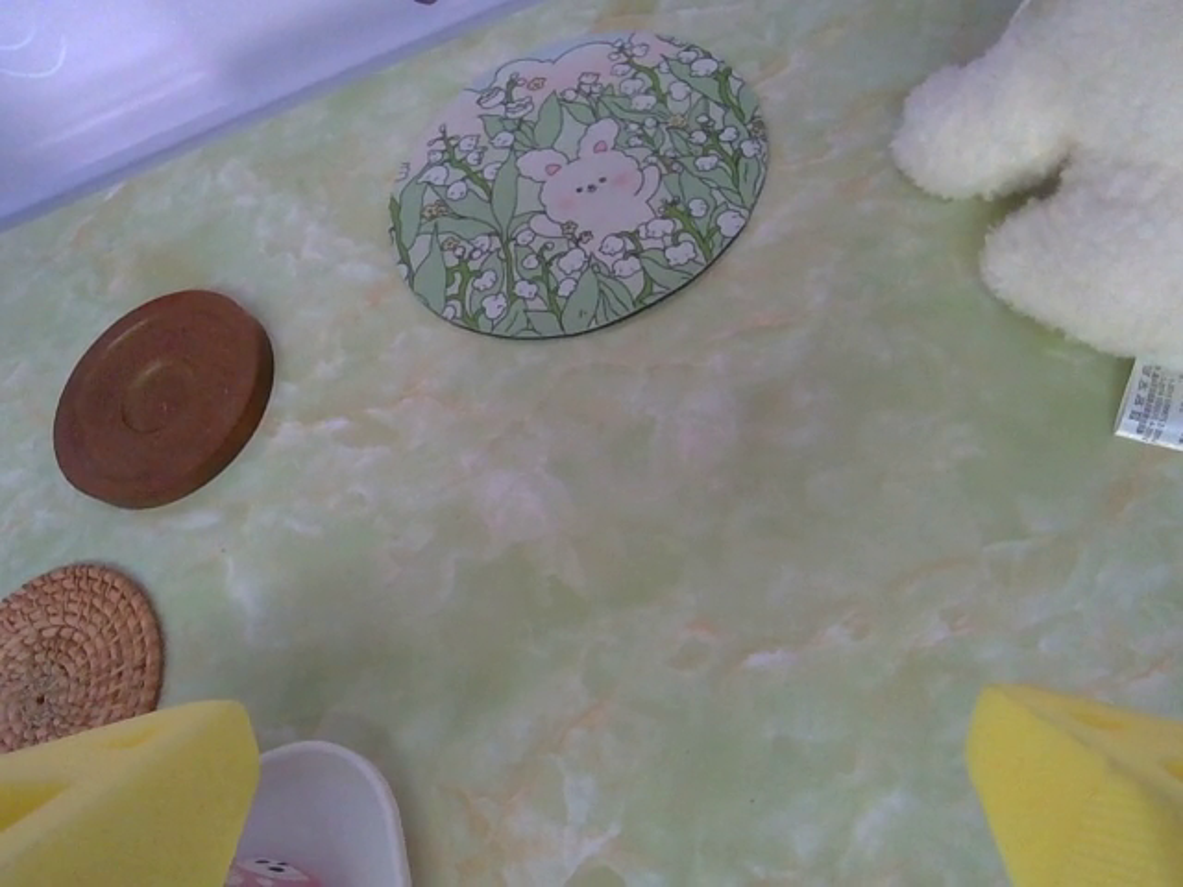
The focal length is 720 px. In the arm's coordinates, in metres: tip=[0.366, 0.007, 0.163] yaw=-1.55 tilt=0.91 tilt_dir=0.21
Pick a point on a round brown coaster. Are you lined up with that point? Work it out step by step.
Round brown coaster: pixel (167, 396)
Where the gripper would land, going straight down: (727, 764)
Error right in the picture ≈ -0.241 m
Error up in the picture ≈ 0.161 m
Picture right, in the arm's axes = (cos(yaw), sin(yaw)) = (cos(-1.55), sin(-1.55)) = (0.021, -1.000)
Picture up, in the arm's axes = (-sin(yaw), cos(yaw)) = (1.000, 0.021)
Move = error right × picture right + error up × picture up = -0.241 × (0.021, -1.000) + 0.161 × (1.000, 0.021) = (0.156, 0.244) m
Goal = tip + move = (0.366, 0.007) + (0.156, 0.244) = (0.522, 0.251) m
Length of the move = √(0.156² + 0.244²) = 0.290 m
Lined up (within 0.02 m)? 0.290 ≥ 0.02, so no
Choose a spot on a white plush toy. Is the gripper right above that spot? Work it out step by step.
White plush toy: pixel (1074, 97)
Where the gripper would land, going straight down: (727, 764)
Error right in the picture ≈ 0.127 m
Error up in the picture ≈ 0.175 m
Picture right, in the arm's axes = (cos(yaw), sin(yaw)) = (cos(-1.55), sin(-1.55)) = (0.021, -1.000)
Picture up, in the arm's axes = (-sin(yaw), cos(yaw)) = (1.000, 0.021)
Move = error right × picture right + error up × picture up = 0.127 × (0.021, -1.000) + 0.175 × (1.000, 0.021) = (0.178, -0.123) m
Goal = tip + move = (0.366, 0.007) + (0.178, -0.123) = (0.544, -0.116) m
Length of the move = √(0.178² + (-0.123)²) = 0.216 m
Lined up (within 0.02 m)? 0.216 ≥ 0.02, so no
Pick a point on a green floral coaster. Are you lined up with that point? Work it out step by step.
Green floral coaster: pixel (585, 180)
Where the gripper would land, going straight down: (727, 764)
Error right in the picture ≈ -0.041 m
Error up in the picture ≈ 0.248 m
Picture right, in the arm's axes = (cos(yaw), sin(yaw)) = (cos(-1.55), sin(-1.55)) = (0.021, -1.000)
Picture up, in the arm's axes = (-sin(yaw), cos(yaw)) = (1.000, 0.021)
Move = error right × picture right + error up × picture up = -0.041 × (0.021, -1.000) + 0.248 × (1.000, 0.021) = (0.247, 0.046) m
Goal = tip + move = (0.366, 0.007) + (0.247, 0.046) = (0.613, 0.053) m
Length of the move = √(0.247² + 0.046²) = 0.251 m
Lined up (within 0.02 m)? 0.251 ≥ 0.02, so no
